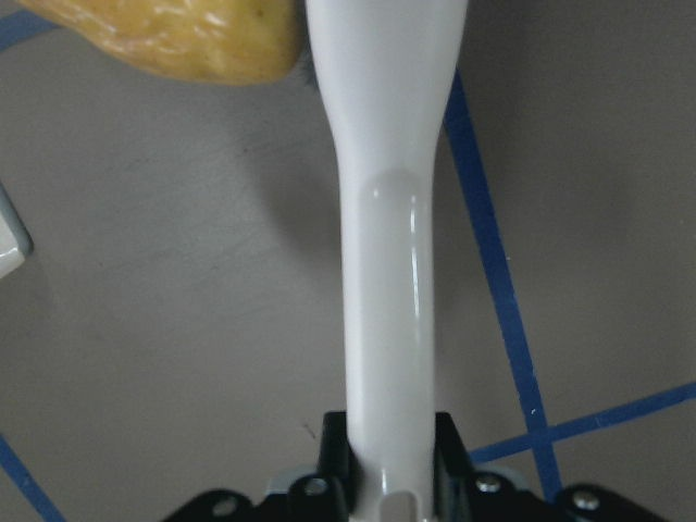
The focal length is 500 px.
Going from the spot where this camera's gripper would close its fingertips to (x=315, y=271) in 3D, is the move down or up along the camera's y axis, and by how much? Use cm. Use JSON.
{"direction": "up", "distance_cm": 5.4}

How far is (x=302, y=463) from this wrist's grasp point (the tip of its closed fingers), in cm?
9.8

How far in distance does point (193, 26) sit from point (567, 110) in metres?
0.134

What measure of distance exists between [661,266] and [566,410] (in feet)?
0.258

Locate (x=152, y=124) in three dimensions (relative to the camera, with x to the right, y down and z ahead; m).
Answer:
(-0.074, -0.049, 0.183)

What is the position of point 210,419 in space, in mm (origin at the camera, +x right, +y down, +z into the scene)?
(-66, 74, 231)

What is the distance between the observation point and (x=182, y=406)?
227mm

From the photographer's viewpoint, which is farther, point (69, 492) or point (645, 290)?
point (69, 492)

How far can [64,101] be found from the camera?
0.179 meters

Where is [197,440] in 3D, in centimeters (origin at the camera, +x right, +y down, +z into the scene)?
(-7.3, 8.6, 23.4)

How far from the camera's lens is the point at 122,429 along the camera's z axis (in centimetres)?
23.0

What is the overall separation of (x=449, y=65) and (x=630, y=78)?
9.7 cm

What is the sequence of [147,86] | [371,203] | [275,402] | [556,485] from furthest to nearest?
[556,485] > [275,402] > [147,86] > [371,203]

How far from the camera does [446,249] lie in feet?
0.676

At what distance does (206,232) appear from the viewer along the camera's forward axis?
199 mm

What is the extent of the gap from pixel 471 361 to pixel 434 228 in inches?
2.59

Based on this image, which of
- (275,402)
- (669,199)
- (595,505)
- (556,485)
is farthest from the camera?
(556,485)

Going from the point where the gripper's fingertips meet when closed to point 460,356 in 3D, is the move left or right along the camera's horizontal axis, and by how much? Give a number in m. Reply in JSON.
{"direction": "right", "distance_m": 0.037}

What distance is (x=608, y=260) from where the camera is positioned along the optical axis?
0.211m

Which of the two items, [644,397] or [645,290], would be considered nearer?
[645,290]

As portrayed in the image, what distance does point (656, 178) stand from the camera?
0.199 meters

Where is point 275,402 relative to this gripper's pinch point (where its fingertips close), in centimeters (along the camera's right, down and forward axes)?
(-4.7, 0.6, 6.9)

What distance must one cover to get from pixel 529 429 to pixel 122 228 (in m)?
0.203

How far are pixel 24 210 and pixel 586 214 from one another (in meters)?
0.221

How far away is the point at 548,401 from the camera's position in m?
0.235

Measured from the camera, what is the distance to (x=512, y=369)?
0.228 metres

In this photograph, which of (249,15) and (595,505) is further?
(249,15)
